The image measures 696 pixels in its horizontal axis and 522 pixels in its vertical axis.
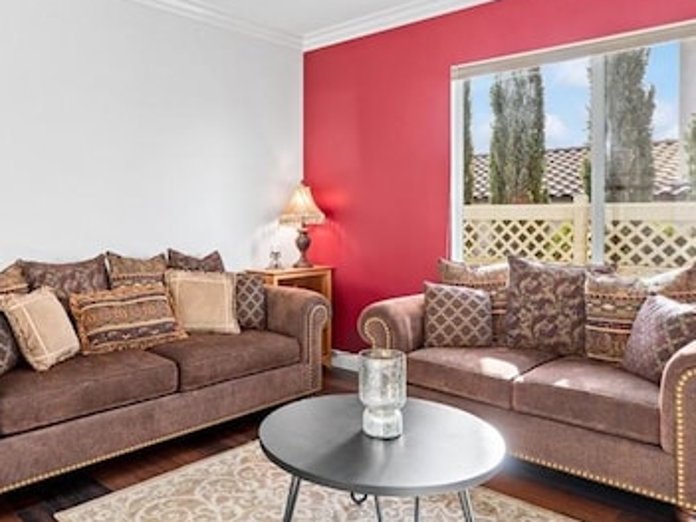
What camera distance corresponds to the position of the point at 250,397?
11.2 ft

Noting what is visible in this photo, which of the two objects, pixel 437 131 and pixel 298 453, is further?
pixel 437 131

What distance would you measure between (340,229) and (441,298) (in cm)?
158

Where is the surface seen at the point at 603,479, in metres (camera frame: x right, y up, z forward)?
(1.06, -0.91, 2.76)

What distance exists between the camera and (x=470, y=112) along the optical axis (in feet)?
13.9

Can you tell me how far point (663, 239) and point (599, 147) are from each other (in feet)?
2.07

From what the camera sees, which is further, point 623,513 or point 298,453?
point 623,513

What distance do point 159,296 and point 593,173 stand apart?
270 centimetres

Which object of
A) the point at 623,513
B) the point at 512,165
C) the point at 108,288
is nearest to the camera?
the point at 623,513

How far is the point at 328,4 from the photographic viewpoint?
4169 millimetres

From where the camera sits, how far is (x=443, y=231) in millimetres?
4321

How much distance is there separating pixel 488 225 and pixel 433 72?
45.1 inches

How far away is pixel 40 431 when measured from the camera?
2500 mm

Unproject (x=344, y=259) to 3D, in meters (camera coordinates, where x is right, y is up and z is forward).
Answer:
(-0.05, 0.03, 4.91)

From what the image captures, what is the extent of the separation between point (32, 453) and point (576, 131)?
138 inches

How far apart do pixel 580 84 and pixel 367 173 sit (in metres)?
1.58

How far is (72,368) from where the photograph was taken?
9.08ft

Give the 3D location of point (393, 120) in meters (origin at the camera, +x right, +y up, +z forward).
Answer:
(0.32, 1.07, 4.50)

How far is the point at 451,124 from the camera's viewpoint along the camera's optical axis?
424cm

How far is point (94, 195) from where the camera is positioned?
360cm

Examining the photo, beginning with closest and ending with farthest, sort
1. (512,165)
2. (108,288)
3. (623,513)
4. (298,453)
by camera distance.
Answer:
(298,453) < (623,513) < (108,288) < (512,165)

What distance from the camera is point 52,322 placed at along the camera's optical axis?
2846mm

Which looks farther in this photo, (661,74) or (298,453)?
(661,74)
